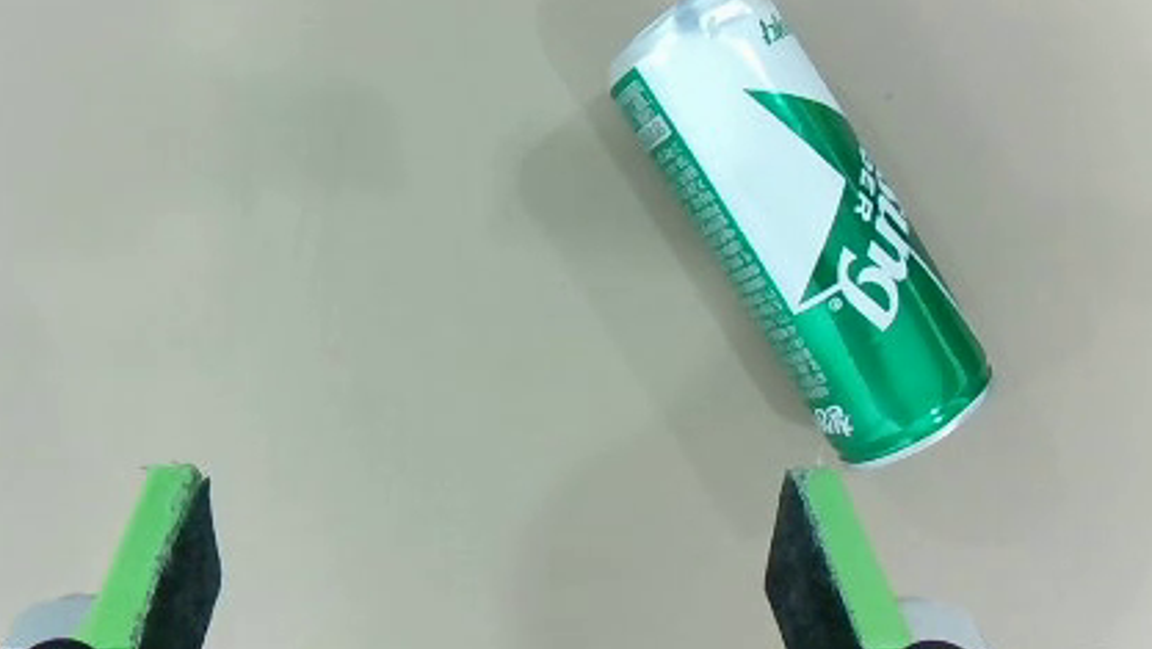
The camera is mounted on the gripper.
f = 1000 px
- please estimate depth for the can
- 0.254 meters
- How wide does the hand have to open to take the can?
- 0.049 meters
